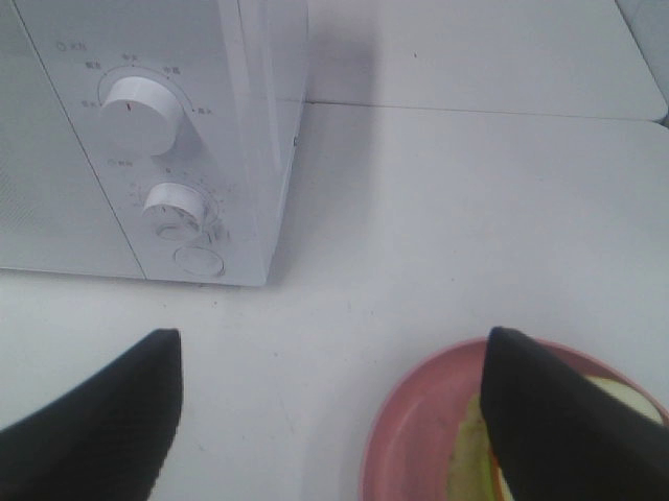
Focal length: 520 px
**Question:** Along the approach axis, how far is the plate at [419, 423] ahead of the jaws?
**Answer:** 18.1 centimetres.

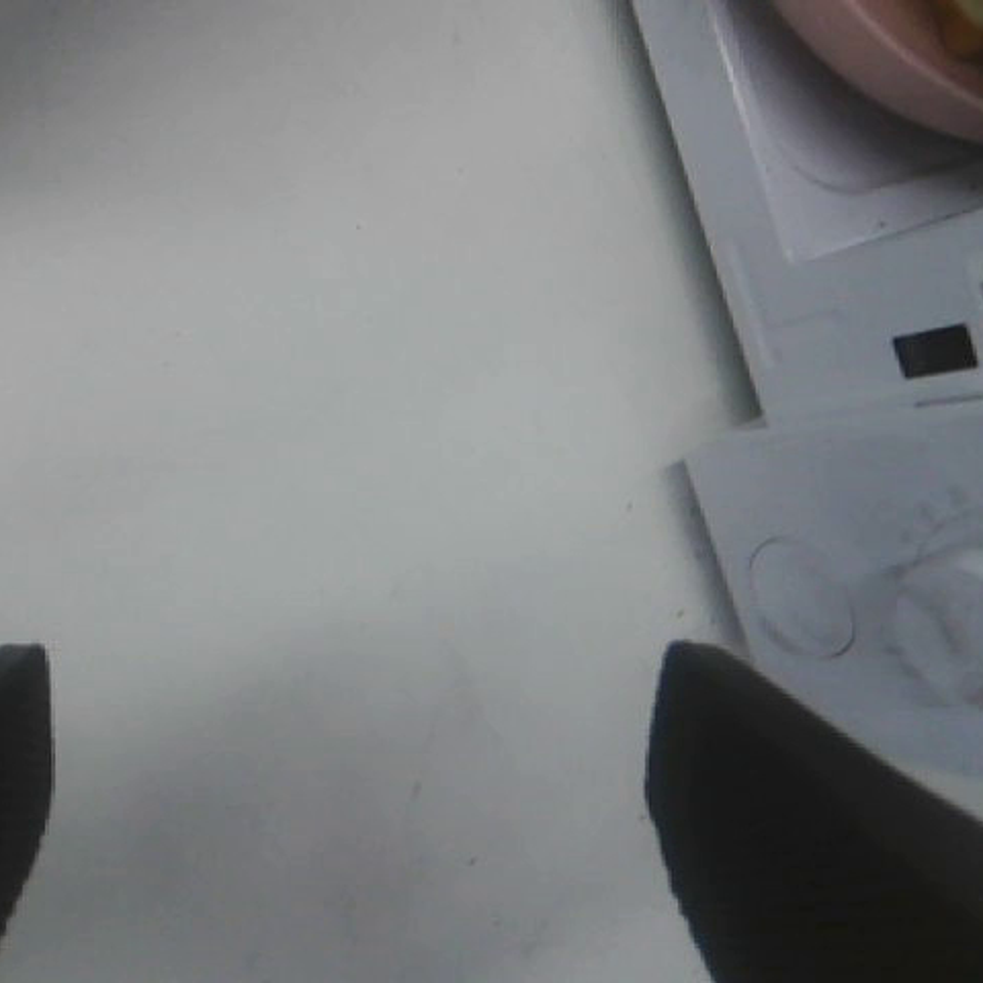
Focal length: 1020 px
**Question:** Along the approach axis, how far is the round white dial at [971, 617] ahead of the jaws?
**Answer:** 9.1 centimetres.

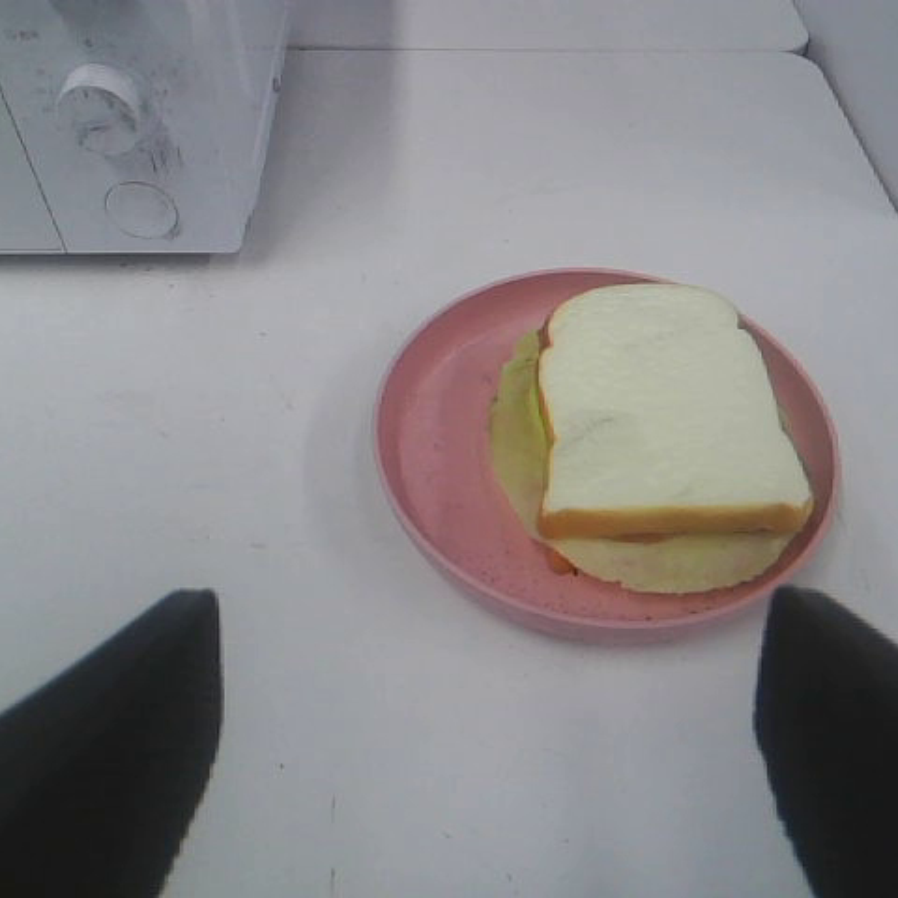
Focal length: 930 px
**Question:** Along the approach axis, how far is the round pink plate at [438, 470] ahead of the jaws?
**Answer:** 30.1 centimetres.

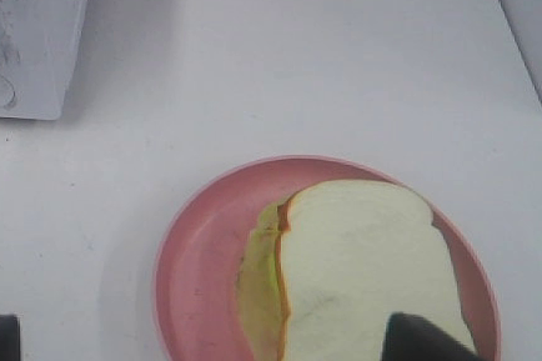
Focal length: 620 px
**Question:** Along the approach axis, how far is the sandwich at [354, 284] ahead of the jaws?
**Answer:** 22.0 centimetres.

